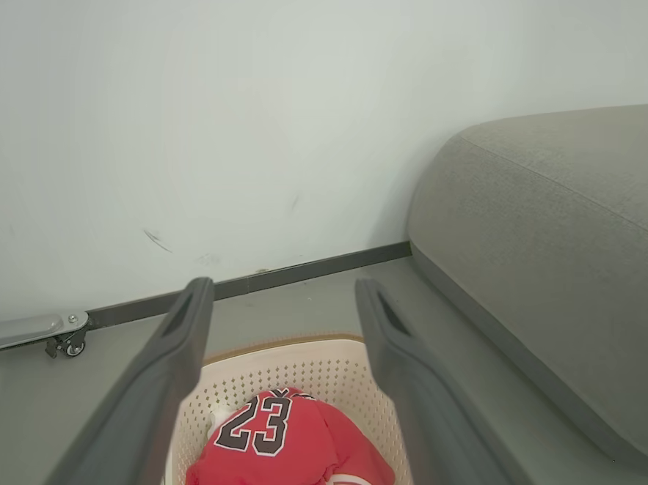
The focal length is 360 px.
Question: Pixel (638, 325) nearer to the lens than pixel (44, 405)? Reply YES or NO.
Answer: YES

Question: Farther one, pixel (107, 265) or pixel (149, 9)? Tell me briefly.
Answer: Pixel (107, 265) is deeper.

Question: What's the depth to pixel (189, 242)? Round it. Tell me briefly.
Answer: I'd estimate 0.63m.

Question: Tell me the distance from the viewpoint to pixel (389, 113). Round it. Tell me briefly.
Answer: I'd say 0.64m.

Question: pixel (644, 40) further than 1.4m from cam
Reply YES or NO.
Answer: NO

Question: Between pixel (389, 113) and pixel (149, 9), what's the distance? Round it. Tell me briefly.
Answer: Around 0.40m, point to point.

